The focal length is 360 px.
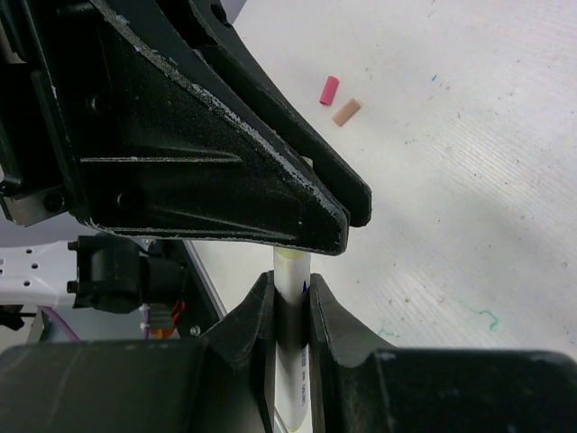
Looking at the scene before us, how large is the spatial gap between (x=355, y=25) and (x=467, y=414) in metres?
0.435

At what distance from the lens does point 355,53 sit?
38.5 cm

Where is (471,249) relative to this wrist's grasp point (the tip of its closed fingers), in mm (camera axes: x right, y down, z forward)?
(141, 4, 131)

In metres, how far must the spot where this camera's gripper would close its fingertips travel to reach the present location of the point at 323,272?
0.221

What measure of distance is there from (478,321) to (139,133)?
0.268 m

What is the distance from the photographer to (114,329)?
2.018 ft

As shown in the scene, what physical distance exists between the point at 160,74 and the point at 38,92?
3.7 cm

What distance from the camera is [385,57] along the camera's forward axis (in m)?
0.361

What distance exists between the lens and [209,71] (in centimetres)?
9.3

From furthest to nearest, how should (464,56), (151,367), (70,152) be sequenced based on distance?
(464,56) > (70,152) > (151,367)

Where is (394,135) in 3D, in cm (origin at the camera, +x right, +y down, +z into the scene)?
(9.5, -8.3, 34.0)

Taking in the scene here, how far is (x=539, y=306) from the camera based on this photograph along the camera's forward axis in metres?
0.246

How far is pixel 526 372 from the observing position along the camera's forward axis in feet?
0.106

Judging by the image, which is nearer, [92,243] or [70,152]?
[70,152]

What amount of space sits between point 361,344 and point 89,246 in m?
0.403

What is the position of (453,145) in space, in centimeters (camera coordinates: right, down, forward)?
(13.5, -6.5, 30.2)

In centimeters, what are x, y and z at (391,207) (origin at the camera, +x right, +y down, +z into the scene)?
(8.9, -1.3, 33.0)

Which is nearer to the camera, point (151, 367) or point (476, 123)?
point (151, 367)

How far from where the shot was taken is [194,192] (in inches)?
4.10

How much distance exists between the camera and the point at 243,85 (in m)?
0.103

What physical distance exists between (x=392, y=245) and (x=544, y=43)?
0.647 ft

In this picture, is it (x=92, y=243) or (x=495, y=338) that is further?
(x=92, y=243)

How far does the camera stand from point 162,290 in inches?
17.99

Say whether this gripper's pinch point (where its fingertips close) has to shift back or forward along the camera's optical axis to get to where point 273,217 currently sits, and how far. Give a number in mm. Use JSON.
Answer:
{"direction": "back", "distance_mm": 52}

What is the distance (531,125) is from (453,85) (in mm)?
76

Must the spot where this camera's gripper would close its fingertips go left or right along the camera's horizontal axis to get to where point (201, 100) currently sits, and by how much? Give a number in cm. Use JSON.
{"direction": "left", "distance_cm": 2.2}

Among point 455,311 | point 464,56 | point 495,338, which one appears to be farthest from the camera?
point 464,56
